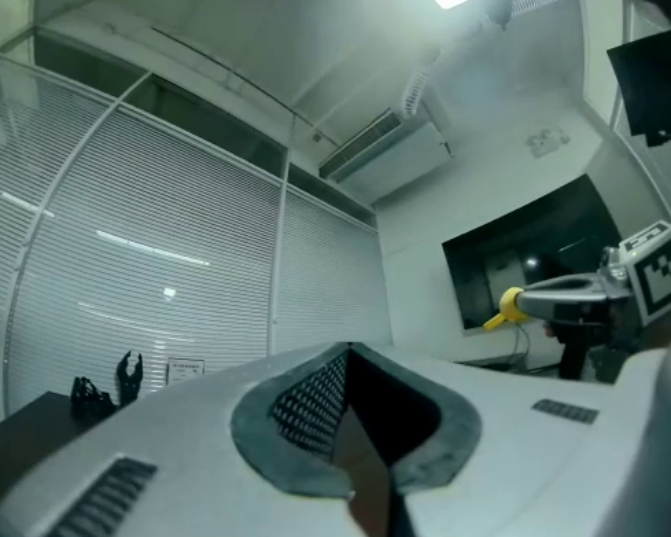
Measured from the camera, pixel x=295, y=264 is 4.8 feet away.
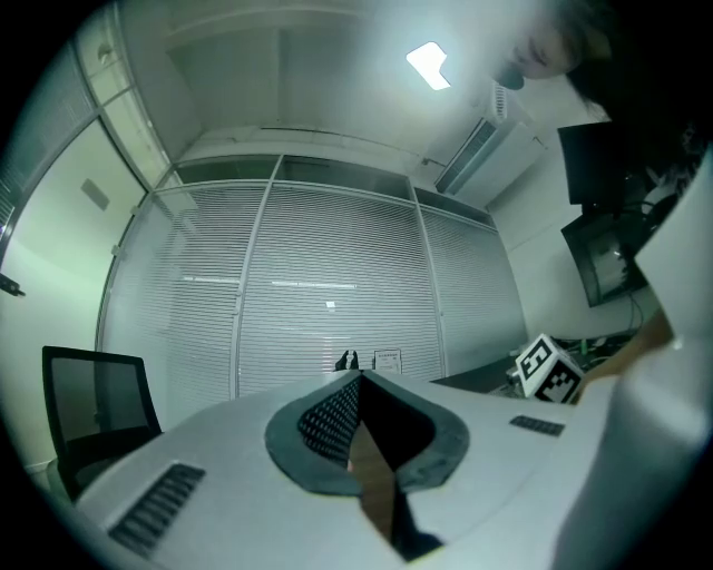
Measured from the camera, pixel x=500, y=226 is 5.8 feet away.
